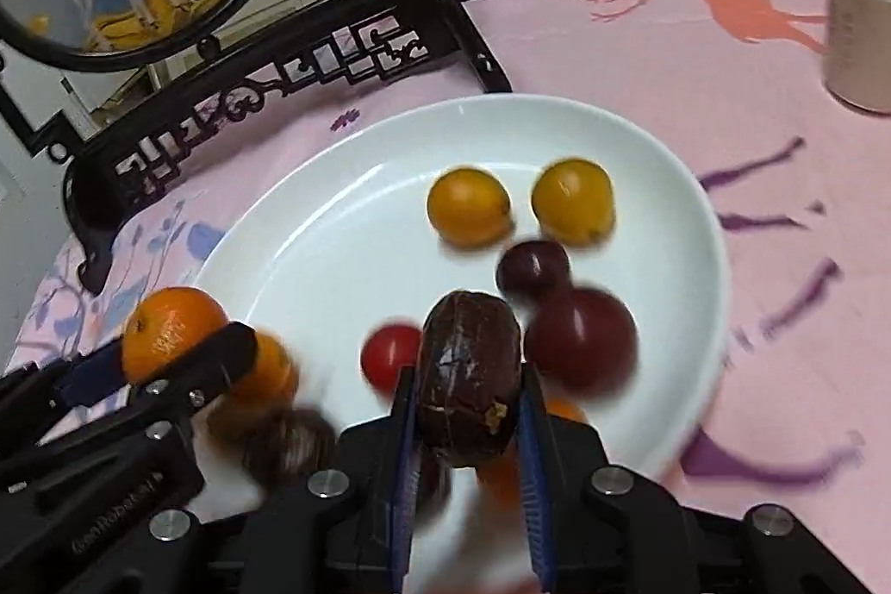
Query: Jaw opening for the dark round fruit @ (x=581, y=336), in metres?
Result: 0.038
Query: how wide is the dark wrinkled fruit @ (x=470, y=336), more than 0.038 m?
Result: no
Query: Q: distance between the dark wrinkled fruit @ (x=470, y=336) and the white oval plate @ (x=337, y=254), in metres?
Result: 0.172
